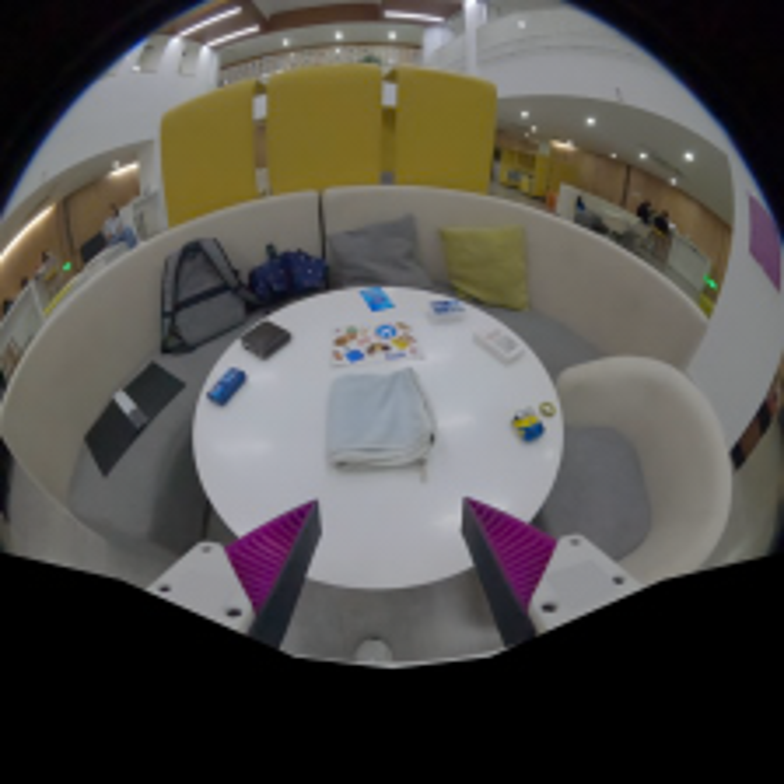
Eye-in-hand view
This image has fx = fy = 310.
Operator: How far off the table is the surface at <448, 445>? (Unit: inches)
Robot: Measured up from the table, the surface at <448, 445> is at 0 inches.
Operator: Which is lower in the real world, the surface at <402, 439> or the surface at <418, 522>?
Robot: The one that's lower is the surface at <418, 522>.
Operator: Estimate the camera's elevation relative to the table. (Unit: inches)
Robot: The camera is 19 inches above the table.
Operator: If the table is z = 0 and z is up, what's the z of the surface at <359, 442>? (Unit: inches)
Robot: Measured up from the table, the surface at <359, 442> is at 1 inch.
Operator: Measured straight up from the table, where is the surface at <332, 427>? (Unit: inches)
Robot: Relative to the table, the height of the surface at <332, 427> is 1 inch.
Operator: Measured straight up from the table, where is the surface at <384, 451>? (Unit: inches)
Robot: Measured up from the table, the surface at <384, 451> is at 1 inch.
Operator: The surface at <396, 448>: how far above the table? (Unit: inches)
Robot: Relative to the table, the height of the surface at <396, 448> is 1 inch.
